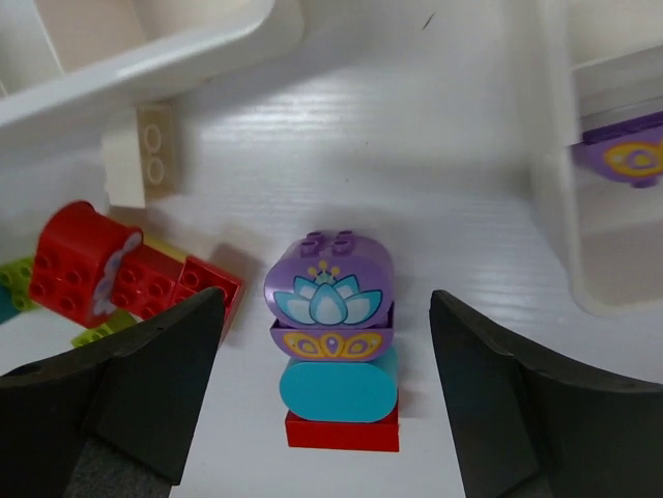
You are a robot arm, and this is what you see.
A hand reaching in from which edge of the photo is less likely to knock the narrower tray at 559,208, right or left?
left
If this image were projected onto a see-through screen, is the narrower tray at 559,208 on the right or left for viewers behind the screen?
left
